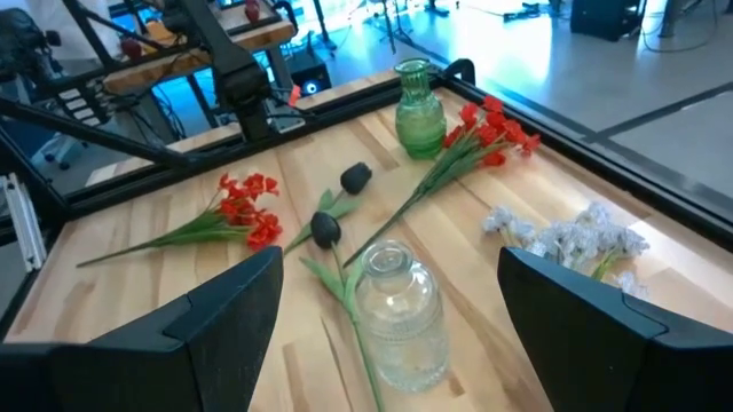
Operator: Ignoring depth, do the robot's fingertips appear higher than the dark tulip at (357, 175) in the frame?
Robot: no
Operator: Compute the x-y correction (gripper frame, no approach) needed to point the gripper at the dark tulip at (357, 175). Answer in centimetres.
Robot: 2.1 cm left, 8.7 cm down
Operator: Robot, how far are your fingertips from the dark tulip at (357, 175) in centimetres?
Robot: about 40.2 cm
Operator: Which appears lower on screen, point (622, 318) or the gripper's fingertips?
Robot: point (622, 318)
